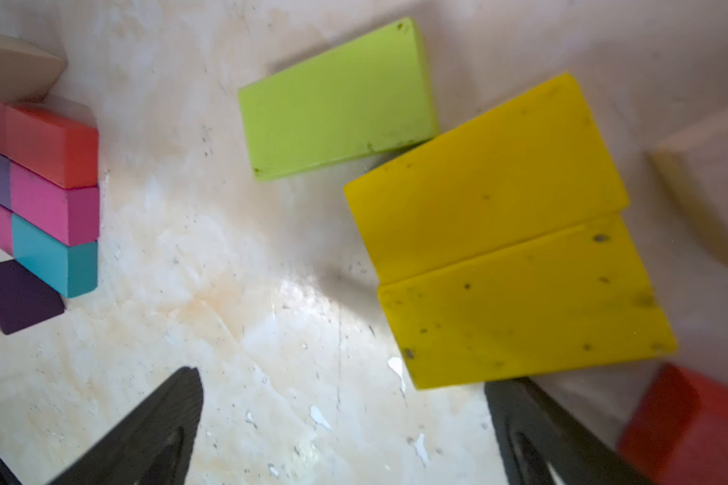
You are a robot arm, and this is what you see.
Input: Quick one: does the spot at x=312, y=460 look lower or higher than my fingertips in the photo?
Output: lower
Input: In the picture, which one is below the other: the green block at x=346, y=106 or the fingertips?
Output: the fingertips
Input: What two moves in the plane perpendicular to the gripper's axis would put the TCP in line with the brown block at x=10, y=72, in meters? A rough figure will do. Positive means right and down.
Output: -0.17, -0.07
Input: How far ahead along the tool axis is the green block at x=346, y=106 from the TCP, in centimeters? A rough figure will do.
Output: 3
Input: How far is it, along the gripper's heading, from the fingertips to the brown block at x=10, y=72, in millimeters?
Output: 106
